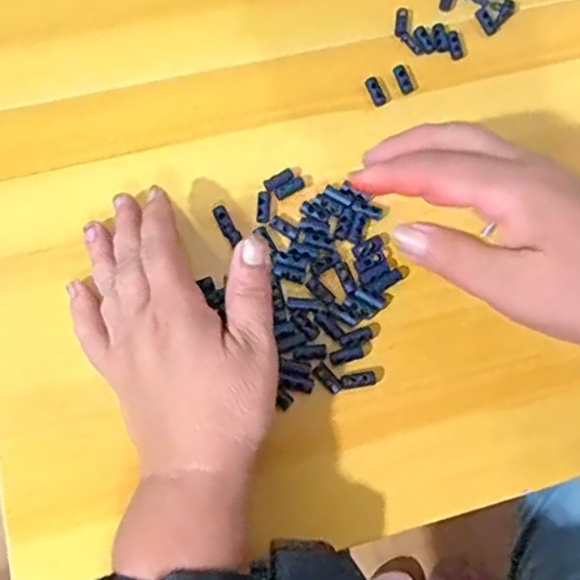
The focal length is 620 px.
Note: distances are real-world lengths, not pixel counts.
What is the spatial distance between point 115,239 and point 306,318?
11.3cm

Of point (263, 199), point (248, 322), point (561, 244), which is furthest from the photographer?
point (263, 199)

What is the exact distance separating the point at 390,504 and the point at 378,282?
121 mm

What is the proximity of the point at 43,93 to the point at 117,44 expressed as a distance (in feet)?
0.187

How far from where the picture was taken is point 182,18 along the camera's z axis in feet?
1.327

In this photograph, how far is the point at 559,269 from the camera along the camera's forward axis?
0.242 metres

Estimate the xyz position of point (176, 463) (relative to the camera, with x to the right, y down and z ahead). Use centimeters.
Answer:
(-4.9, 7.5, 27.0)

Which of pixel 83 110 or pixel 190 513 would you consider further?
pixel 83 110

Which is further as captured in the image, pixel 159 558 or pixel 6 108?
pixel 6 108

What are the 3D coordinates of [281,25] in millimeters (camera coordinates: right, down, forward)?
(-5, -175, 409)

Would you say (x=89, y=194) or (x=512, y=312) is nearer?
(x=512, y=312)

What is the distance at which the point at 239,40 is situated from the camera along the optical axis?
0.405m

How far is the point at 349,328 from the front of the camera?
348 mm

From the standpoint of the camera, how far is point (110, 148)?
14.81 inches

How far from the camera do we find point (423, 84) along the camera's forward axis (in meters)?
0.396

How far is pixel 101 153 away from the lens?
0.375 metres

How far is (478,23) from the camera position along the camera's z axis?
0.412m

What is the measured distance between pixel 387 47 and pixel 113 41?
0.177m

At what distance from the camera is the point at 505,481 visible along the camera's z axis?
1.082ft

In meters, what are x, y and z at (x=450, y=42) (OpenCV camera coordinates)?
(0.105, -0.161, 0.401)

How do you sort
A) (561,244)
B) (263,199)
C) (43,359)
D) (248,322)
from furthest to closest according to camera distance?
(263,199), (43,359), (248,322), (561,244)

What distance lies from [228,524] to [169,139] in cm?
22.9

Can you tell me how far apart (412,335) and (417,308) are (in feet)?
0.051
